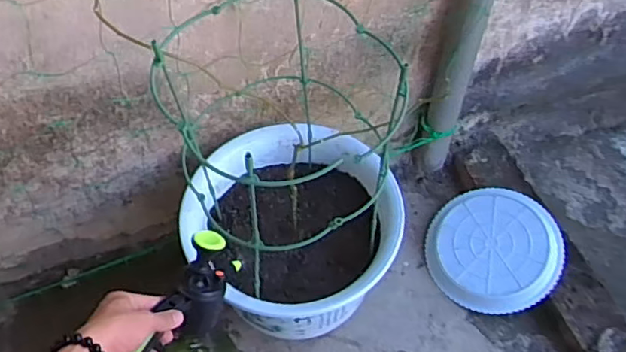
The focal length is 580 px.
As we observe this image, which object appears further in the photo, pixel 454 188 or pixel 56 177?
pixel 454 188

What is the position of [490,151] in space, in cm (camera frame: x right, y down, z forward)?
(37.7, -5.2, 122.0)

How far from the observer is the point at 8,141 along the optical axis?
0.84 metres

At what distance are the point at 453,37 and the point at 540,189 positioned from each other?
447 millimetres

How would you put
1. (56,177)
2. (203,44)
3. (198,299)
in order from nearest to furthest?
(198,299)
(203,44)
(56,177)

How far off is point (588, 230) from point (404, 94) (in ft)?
2.52

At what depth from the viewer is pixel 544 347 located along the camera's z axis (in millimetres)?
1000

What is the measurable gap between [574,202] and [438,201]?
0.967ft

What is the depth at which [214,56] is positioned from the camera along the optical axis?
84.1 centimetres

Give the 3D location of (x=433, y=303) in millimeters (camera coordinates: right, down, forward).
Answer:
(221, 233, 1053)

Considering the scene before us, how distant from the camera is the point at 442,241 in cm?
110.3

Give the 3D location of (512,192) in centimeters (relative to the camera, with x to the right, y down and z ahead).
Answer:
(38.1, 3.2, 110.1)

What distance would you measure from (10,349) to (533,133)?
115.0cm

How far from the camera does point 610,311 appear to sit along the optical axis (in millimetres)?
988

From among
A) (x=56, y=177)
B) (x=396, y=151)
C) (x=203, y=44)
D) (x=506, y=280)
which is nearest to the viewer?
(x=203, y=44)

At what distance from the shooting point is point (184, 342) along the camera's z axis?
2.471 feet

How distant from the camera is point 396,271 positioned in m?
1.10

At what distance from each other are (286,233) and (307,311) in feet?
0.52

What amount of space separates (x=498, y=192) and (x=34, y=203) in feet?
2.74

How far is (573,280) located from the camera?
102.7 cm

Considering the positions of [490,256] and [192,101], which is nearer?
[192,101]

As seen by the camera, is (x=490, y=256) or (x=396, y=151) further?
(x=396, y=151)

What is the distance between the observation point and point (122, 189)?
3.294 ft
